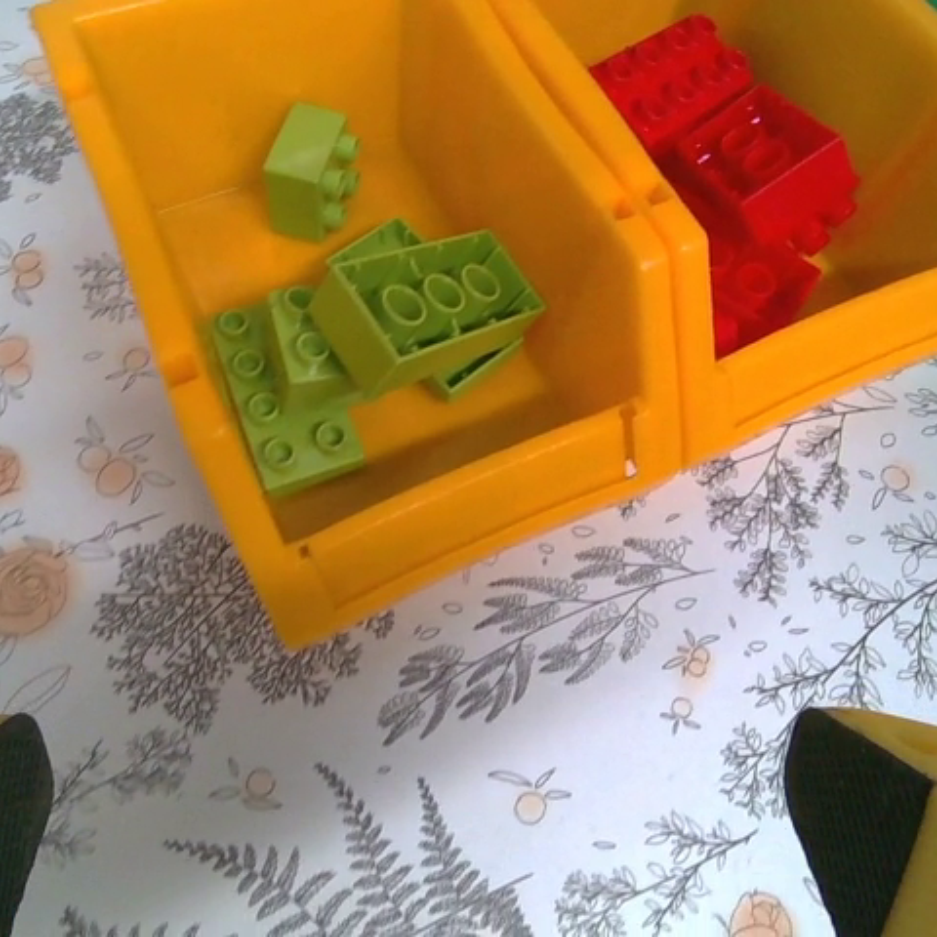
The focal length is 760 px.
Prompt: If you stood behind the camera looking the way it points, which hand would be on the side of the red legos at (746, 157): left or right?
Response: right

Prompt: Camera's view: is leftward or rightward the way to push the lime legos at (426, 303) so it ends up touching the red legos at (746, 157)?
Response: rightward

